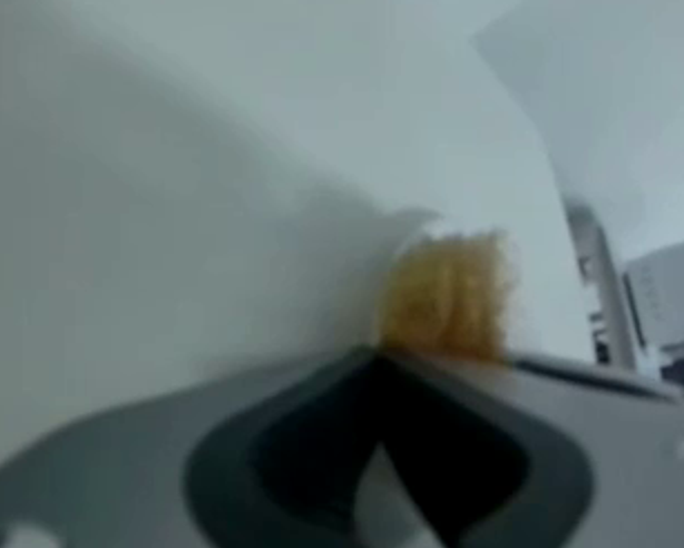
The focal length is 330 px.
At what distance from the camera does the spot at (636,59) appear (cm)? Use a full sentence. The depth of the spot at (636,59) is 45.1 cm.
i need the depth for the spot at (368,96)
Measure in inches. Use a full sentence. The spot at (368,96) has a depth from the camera of 7.2 in.
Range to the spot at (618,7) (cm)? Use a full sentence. The spot at (618,7) has a depth from the camera of 36.8 cm.
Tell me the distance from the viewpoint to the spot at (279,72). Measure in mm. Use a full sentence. Relative to the camera, the spot at (279,72) sits at a depth of 140 mm.
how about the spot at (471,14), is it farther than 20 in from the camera no
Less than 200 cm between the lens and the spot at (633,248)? yes
